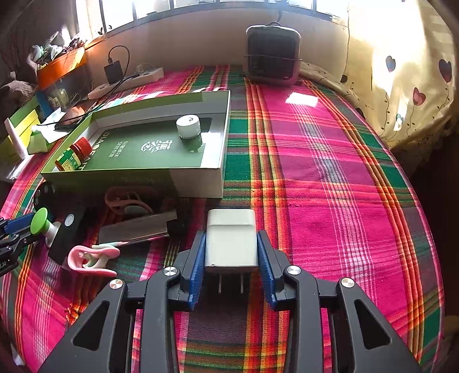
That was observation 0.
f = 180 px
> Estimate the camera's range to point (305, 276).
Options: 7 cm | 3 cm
7 cm
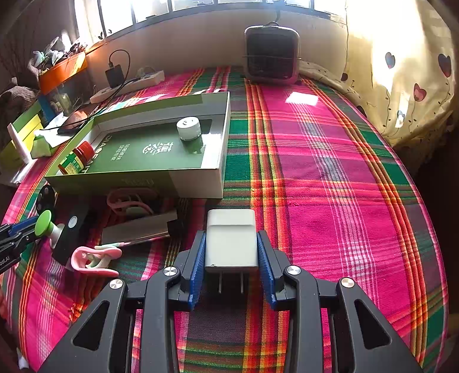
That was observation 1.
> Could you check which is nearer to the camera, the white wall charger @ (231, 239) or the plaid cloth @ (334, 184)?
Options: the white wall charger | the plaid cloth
the white wall charger
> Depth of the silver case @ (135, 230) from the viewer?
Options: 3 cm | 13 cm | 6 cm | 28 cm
13 cm
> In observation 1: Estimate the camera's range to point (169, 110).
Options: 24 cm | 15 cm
24 cm
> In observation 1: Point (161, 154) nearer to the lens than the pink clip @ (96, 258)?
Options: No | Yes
No
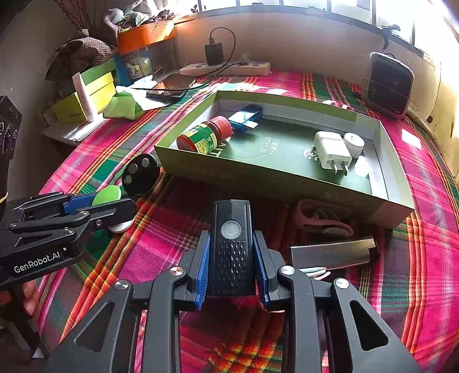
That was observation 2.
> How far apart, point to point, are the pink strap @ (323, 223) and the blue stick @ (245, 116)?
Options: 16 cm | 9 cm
16 cm
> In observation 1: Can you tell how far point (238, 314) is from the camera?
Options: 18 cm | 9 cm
9 cm
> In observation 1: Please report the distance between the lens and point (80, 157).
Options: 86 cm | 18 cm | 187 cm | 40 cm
18 cm
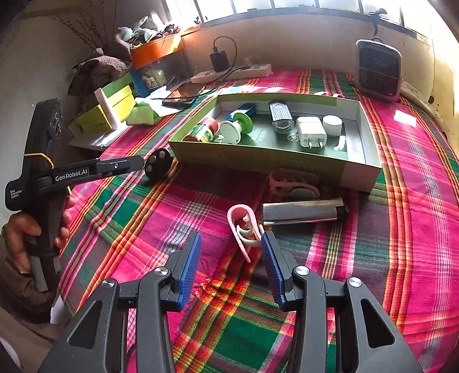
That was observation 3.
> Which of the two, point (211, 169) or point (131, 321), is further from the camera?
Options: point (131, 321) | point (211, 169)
point (211, 169)
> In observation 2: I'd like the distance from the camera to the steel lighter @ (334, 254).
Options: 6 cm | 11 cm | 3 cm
11 cm
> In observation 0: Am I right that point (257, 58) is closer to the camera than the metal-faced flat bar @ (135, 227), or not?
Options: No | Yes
No
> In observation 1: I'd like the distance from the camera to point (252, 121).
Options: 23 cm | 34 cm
23 cm
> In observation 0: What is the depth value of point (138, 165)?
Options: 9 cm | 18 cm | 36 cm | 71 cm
18 cm
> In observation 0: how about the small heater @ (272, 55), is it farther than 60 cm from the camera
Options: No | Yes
No
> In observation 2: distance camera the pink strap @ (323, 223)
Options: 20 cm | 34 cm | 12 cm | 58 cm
12 cm
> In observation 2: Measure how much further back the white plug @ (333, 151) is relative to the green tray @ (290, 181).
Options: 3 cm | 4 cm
3 cm
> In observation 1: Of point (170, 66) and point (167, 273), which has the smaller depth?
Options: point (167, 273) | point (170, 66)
point (167, 273)
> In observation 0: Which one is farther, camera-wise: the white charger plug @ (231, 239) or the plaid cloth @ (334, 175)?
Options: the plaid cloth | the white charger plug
the plaid cloth
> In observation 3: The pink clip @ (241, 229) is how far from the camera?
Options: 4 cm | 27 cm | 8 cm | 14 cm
14 cm
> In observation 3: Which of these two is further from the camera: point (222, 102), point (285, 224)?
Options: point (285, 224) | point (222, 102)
point (222, 102)
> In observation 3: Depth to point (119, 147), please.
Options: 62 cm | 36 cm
36 cm
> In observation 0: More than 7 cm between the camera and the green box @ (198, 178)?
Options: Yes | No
Yes
